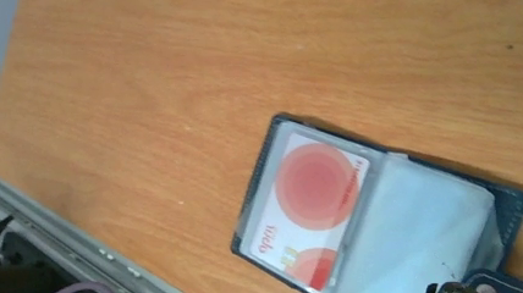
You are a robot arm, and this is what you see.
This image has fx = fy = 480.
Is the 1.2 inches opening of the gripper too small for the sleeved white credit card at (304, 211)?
Yes.
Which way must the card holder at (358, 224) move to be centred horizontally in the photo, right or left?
Left.
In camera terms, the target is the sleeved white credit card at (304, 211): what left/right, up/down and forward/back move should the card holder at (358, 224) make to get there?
1.0 inches to the left, 0.2 inches up and 0.8 inches forward.
